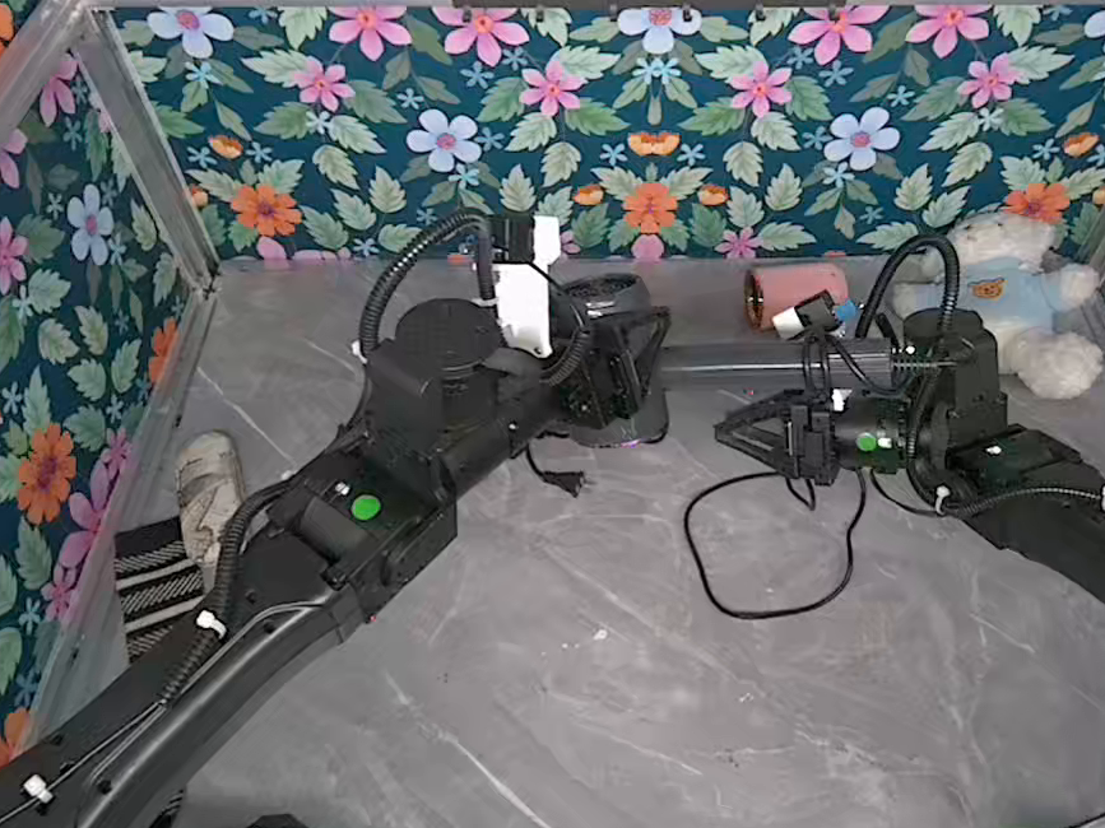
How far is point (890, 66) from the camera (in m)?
1.04
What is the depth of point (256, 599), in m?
0.47
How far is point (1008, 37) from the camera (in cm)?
101.8
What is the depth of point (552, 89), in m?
1.07
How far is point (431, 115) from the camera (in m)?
1.08
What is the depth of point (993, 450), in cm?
66.0
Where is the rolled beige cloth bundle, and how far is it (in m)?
(208, 470), 0.991 m
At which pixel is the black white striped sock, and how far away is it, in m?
(140, 567), 0.950 m
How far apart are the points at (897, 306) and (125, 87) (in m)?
0.93
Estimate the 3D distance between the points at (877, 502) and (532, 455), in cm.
38.1
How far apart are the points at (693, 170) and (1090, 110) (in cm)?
46.6
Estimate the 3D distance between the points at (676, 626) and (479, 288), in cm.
48.6
